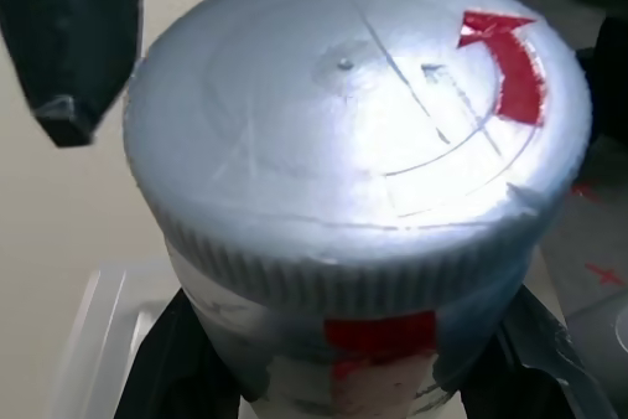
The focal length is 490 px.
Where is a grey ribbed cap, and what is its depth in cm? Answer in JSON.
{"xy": [344, 155], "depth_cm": 5.6}
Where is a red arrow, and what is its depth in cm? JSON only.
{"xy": [520, 99], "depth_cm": 5.9}
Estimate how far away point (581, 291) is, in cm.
104.1
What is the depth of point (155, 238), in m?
0.333
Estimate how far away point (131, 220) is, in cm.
34.4
